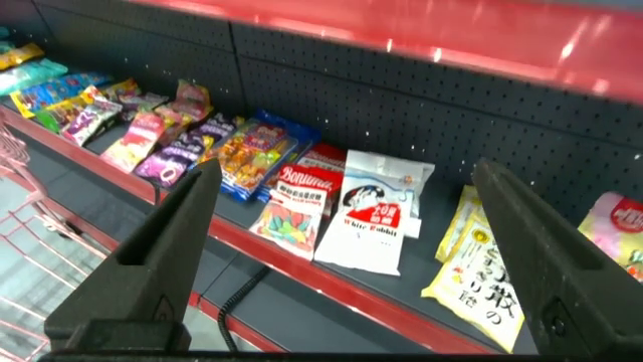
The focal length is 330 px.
**The candy bags at (291, 191) is how far from the camera (cm)? Digits only.**
61.1

**Report the depth value at the surface at (130, 211). Measure in cm. Digits only.**
117.1

**The surface at (282, 318) closer than the surface at (20, 251)? Reply YES or NO.**
YES

**Is the distance from the camera to the surface at (316, 312) smaller than the distance from the camera to the surface at (247, 217)? Reply YES or NO.**
NO

**Give me the depth of the surface at (416, 198). Measure in cm. Digits only.**
60.6

**Distance of the surface at (354, 335) from the lens (cm)? Digits only.**
84.3

**Could you tell me how far apart the candy bags at (291, 191) and the surface at (247, 217) really are (cm)? Digits only.**
9.6

**Measure the straight-line distance from the surface at (282, 318) to the surface at (354, 335). Measure in cm. Digits only.**
19.2

